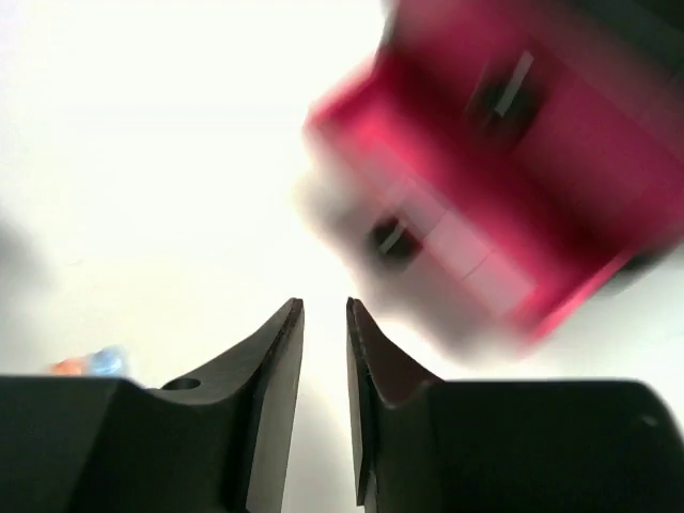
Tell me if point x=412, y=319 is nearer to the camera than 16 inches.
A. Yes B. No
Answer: A
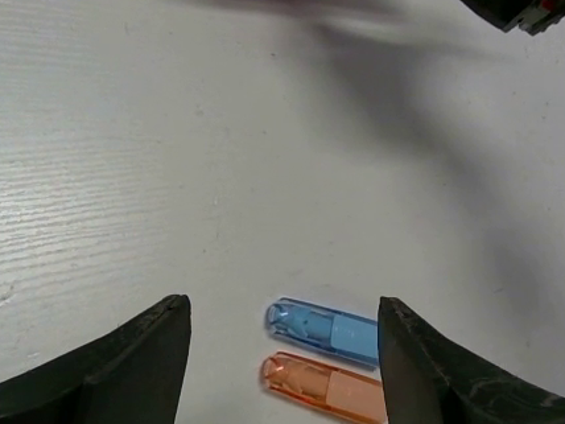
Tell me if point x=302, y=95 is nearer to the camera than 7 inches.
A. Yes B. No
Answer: B
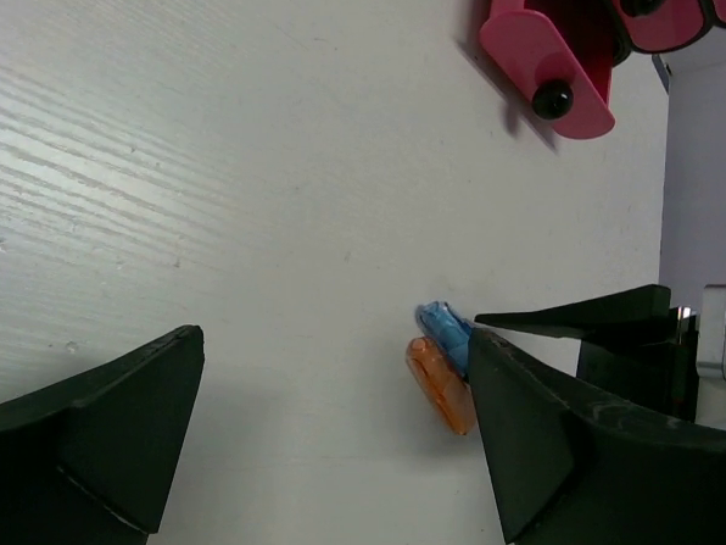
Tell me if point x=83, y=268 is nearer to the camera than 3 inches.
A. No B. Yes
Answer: A
